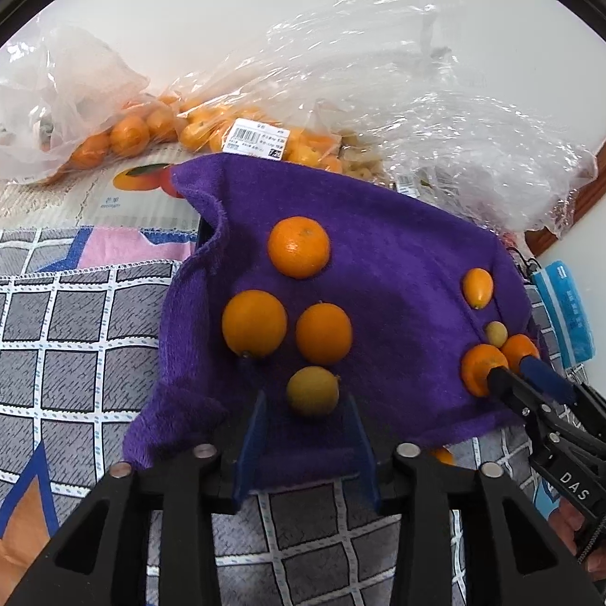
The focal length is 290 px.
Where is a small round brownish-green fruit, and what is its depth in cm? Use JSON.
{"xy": [311, 388], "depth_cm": 13.0}
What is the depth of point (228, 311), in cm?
13.5
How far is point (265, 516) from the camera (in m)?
0.119
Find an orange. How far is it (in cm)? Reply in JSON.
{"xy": [299, 244], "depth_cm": 16.8}
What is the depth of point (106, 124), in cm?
15.8
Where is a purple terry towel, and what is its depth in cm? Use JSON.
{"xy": [402, 255], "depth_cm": 24.3}
